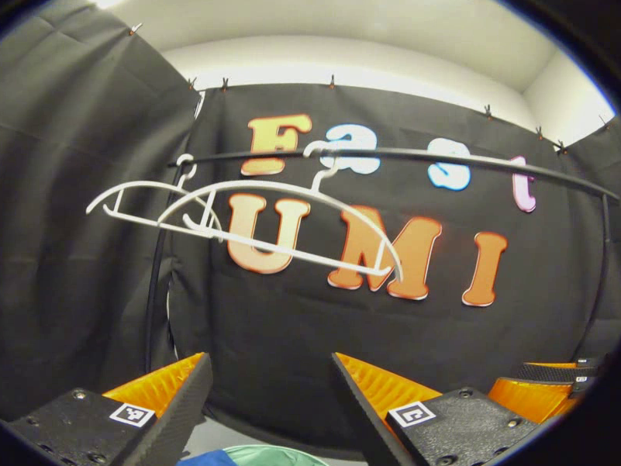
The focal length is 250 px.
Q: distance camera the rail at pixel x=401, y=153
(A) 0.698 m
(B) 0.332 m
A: (B) 0.332 m
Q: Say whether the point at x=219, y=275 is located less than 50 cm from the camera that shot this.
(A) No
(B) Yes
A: (A) No
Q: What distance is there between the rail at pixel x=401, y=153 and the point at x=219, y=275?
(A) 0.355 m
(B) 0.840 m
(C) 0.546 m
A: (B) 0.840 m
